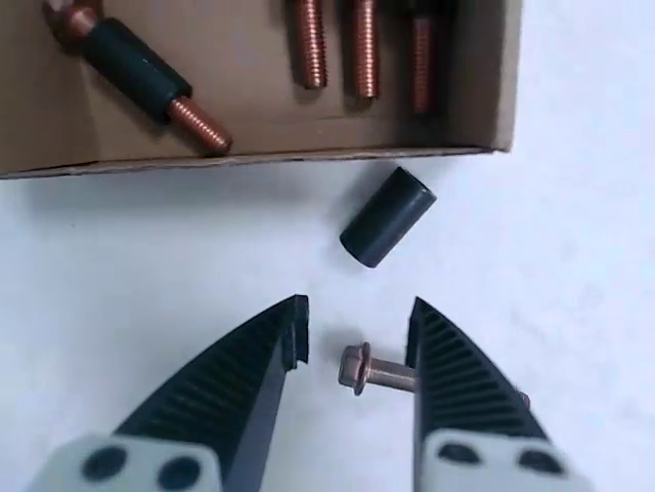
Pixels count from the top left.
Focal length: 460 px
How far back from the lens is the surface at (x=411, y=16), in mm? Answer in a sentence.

The distance between the lens and the surface at (x=411, y=16) is 149mm.

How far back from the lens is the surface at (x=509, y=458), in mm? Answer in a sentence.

The distance between the lens and the surface at (x=509, y=458) is 75mm.

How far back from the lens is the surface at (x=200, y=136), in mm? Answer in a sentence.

The distance between the lens and the surface at (x=200, y=136) is 168mm.

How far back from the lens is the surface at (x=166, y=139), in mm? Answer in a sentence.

The distance between the lens and the surface at (x=166, y=139) is 178mm.

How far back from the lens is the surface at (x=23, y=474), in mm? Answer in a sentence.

The distance between the lens and the surface at (x=23, y=474) is 226mm.

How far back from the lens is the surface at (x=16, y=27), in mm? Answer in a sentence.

The distance between the lens and the surface at (x=16, y=27) is 150mm.

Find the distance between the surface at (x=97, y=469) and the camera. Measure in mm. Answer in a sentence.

The image puts the surface at (x=97, y=469) at a depth of 72mm.

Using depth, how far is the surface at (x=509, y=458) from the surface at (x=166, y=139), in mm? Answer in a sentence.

The distance from the surface at (x=509, y=458) to the surface at (x=166, y=139) is 158mm.

